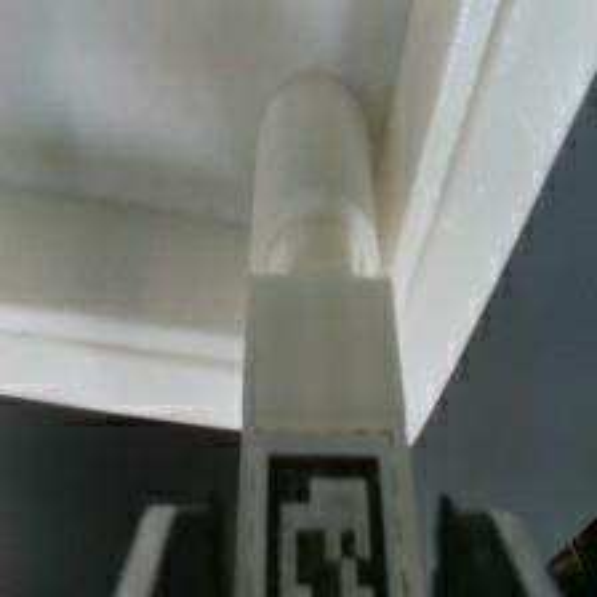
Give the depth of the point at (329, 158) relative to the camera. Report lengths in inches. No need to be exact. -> 4 inches from the camera.
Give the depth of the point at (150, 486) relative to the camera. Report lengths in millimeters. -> That's 234 millimeters.
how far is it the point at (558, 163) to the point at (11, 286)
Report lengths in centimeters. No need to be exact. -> I get 16 centimeters.
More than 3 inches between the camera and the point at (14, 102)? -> yes
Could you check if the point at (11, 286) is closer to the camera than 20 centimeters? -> yes
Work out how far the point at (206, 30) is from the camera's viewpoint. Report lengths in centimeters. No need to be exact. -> It's 11 centimeters away.
